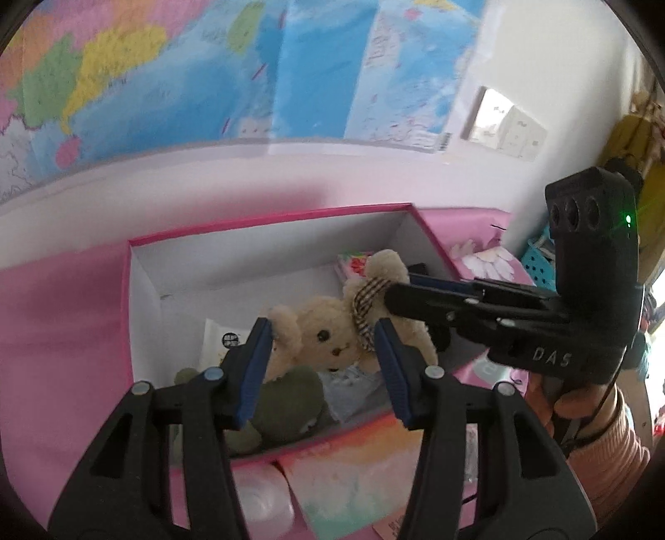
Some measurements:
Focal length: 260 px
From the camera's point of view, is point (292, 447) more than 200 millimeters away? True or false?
false
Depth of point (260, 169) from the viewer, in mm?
235
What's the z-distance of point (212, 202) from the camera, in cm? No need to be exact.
24
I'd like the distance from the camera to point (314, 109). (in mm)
203
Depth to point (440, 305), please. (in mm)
123
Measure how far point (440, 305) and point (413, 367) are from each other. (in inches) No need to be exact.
2
